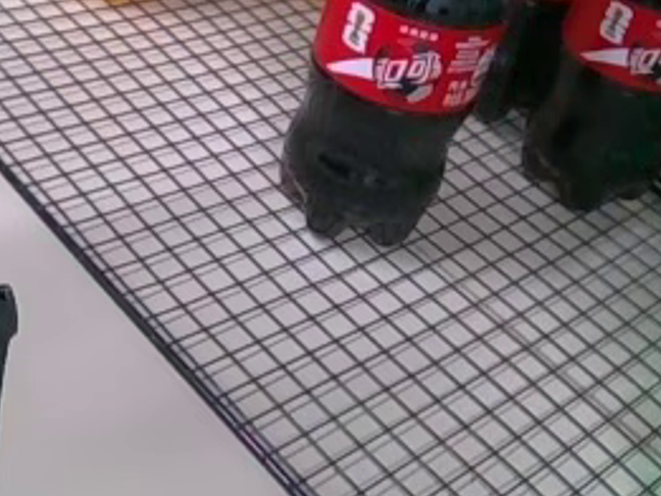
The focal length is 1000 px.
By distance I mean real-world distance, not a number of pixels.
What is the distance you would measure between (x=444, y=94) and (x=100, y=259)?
0.454ft

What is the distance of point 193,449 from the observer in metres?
0.30

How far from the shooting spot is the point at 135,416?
0.30 metres

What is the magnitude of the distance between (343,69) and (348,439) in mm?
138

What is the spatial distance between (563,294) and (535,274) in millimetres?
14

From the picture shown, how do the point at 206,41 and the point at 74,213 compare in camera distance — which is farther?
the point at 206,41

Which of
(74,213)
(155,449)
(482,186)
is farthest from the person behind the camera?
(482,186)

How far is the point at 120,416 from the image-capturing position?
29.7 centimetres

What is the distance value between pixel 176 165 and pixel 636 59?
19.6 centimetres

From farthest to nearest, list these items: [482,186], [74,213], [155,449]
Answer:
[482,186] → [74,213] → [155,449]

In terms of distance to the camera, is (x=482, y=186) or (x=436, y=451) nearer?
(x=436, y=451)

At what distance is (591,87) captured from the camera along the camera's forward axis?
437 mm

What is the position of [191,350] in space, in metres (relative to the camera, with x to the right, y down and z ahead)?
(-0.046, 0.034, 0.325)

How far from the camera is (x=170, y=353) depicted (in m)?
0.32

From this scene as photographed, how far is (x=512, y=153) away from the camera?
18.68 inches

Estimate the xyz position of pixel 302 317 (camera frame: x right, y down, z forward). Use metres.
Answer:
(-0.010, 0.025, 0.352)

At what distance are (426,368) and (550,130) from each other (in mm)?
151

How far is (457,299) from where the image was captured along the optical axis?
38.3 centimetres

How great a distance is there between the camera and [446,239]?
0.41 metres

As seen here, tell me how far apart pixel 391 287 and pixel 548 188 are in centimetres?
11.7

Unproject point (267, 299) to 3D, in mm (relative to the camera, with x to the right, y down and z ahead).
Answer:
(-23, 18, 354)

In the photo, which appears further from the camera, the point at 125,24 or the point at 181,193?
the point at 125,24

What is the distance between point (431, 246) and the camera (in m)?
0.40
